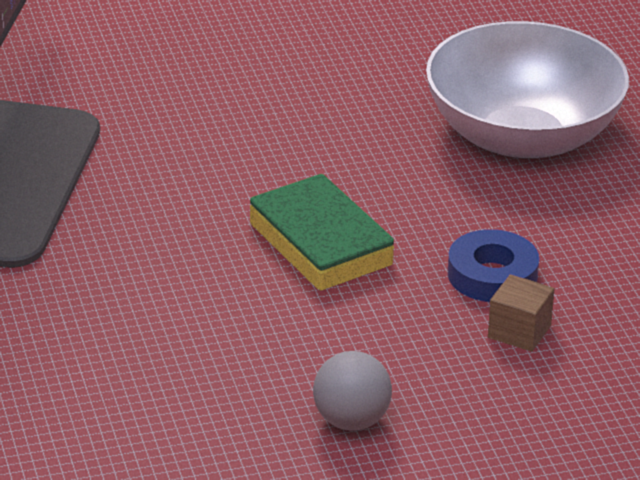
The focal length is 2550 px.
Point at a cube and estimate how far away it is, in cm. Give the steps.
Pixel: (521, 312)
Edges: (510, 344), (530, 281)
Size in pixels = √((530 − 510)² + (344 − 281)²) = 66 px
Physical size ≈ 5.0 cm
Distance from the camera = focal length × physical size ÷ size in pixels = 2550 × 5.0 ÷ 66 = 193.2 cm
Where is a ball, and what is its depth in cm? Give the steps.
Pixel: (352, 390)
Edges: (313, 390), (391, 390)
Size in pixels = 391 − 313 = 78 px
Physical size ≈ 5.6 cm
Distance from the camera = focal length × physical size ÷ size in pixels = 2550 × 5.6 ÷ 78 = 183.1 cm
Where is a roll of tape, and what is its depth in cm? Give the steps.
Pixel: (490, 251)
Edges: (448, 265), (538, 265)
Size in pixels = 538 − 448 = 90 px
Physical size ≈ 7.0 cm
Distance from the camera = focal length × physical size ÷ size in pixels = 2550 × 7.0 ÷ 90 = 198.3 cm
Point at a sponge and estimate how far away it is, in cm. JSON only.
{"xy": [321, 231], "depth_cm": 198.8}
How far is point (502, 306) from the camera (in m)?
1.901
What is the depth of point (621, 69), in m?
2.133
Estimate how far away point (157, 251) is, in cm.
200.5
